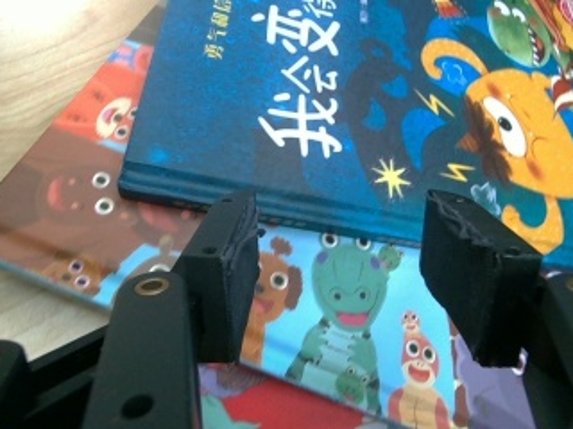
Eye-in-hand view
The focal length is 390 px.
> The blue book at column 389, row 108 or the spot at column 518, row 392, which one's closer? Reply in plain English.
Comparing the spot at column 518, row 392 with the blue book at column 389, row 108, the nearer to the camera is the spot at column 518, row 392.
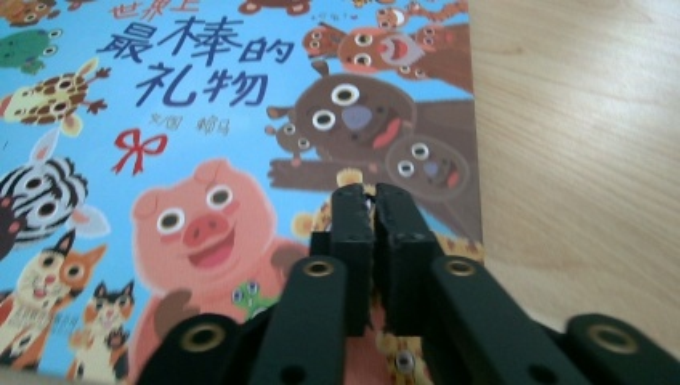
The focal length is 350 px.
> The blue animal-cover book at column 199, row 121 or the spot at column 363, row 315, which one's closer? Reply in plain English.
Comparing the spot at column 363, row 315 with the blue animal-cover book at column 199, row 121, the nearer to the camera is the spot at column 363, row 315.
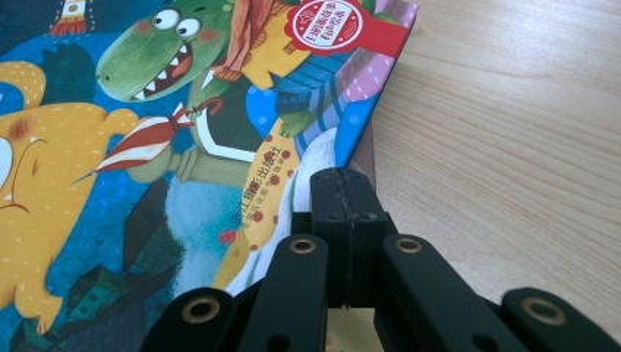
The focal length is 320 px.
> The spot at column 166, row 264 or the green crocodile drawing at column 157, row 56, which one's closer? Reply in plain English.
Comparing the green crocodile drawing at column 157, row 56 with the spot at column 166, row 264, the nearer to the camera is the spot at column 166, row 264.
